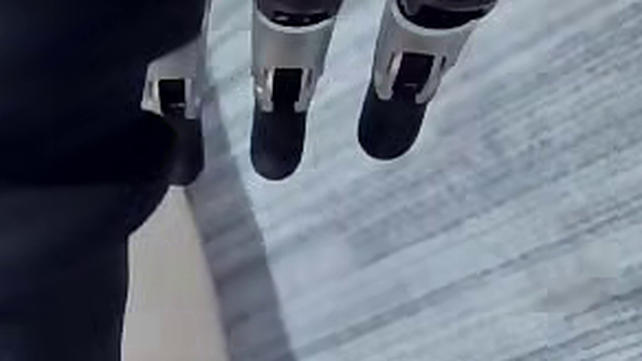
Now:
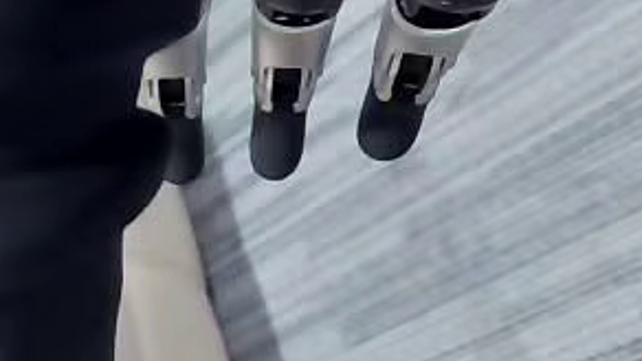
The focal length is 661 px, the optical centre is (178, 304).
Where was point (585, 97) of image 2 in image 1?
out of view
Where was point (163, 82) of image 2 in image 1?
on the gripper
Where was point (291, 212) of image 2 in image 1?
hidden
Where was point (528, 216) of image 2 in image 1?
[600, 103]
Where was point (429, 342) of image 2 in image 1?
[464, 257]
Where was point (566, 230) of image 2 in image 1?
out of view
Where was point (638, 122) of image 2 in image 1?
out of view
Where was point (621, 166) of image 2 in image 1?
out of view
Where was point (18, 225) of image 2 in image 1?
on the gripper
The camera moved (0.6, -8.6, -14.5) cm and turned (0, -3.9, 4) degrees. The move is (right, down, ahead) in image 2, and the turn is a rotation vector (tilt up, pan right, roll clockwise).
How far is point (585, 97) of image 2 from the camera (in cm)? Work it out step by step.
In image 1: out of view, so can't triangulate
Depth ~ 58.8 cm
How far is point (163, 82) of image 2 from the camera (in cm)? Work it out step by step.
In image 1: it moves with the camera, so can't triangulate
Depth ~ 14.5 cm
